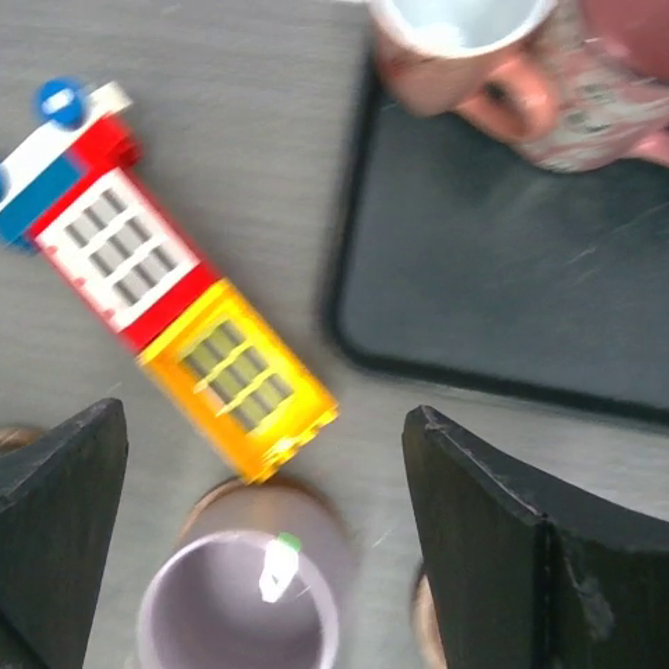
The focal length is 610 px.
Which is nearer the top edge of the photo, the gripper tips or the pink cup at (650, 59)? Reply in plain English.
The pink cup at (650, 59) is closer to the top edge than the gripper tips.
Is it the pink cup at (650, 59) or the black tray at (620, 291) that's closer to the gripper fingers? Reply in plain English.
The pink cup is the closer one.
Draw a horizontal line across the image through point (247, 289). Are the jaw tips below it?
Yes.
